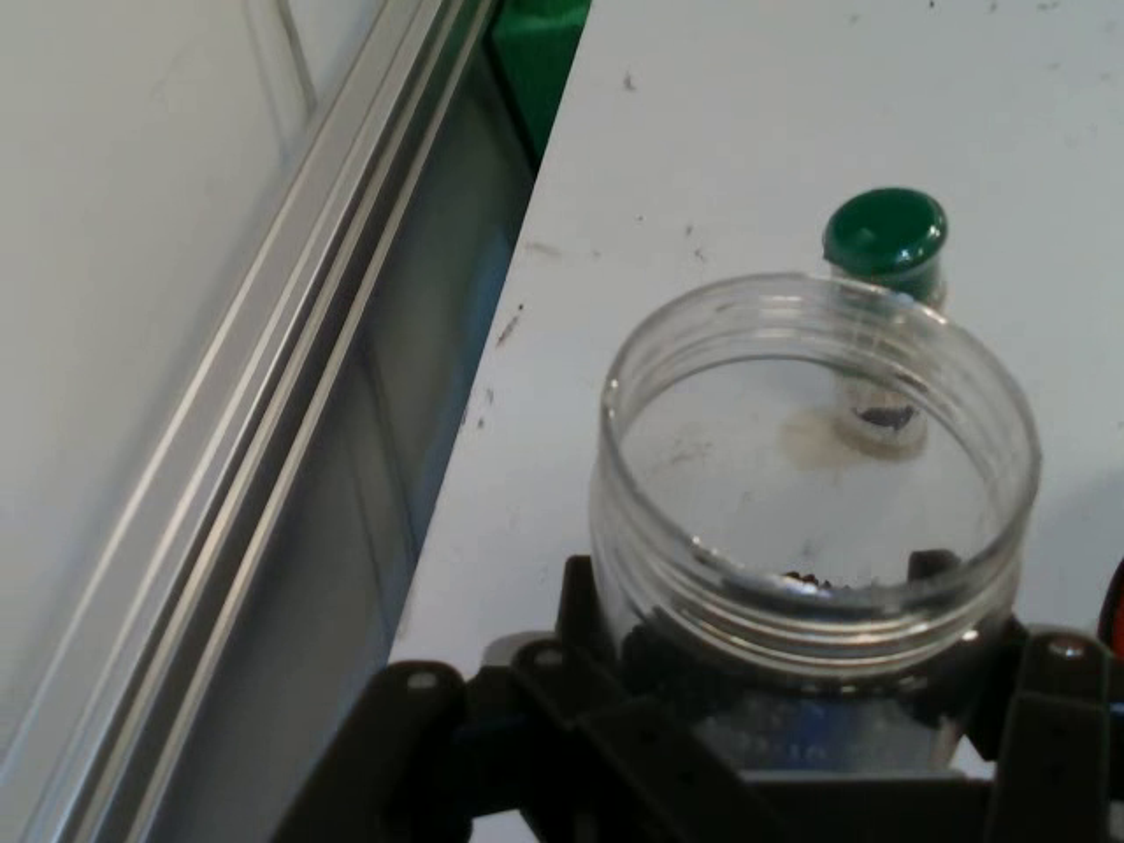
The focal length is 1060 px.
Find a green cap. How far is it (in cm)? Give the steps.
Pixel: (891, 229)
Edge pixels: (833, 215), (937, 251)
Apparent size = sqrt((937 - 833)^2 + (251 - 215)^2) = 110 px
Actual size ≈ 3.4 cm
Depth = focal length * actual size / apparent size = 1060 * 3.4 / 110 = 32.8 cm
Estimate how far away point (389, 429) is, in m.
0.835
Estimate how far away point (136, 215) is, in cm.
59.6
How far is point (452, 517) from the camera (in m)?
0.452
